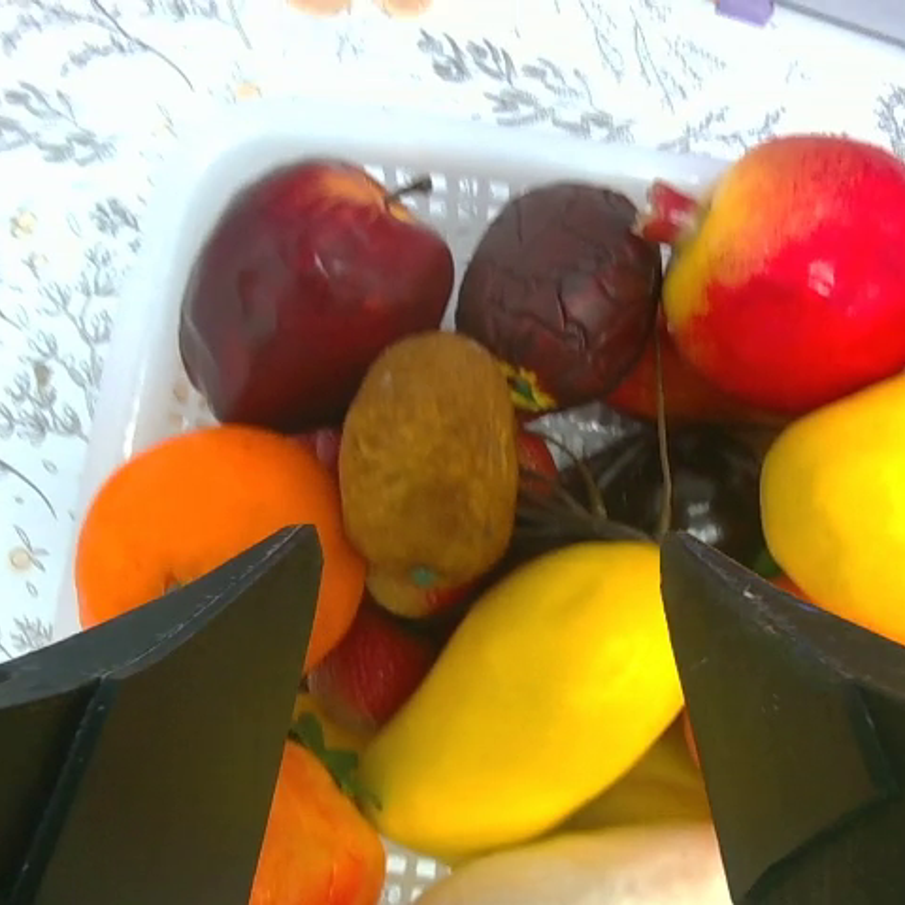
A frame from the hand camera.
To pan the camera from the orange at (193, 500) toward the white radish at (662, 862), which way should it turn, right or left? right
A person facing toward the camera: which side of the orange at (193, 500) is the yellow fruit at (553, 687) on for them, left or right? left
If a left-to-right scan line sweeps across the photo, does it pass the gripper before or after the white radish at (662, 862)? before
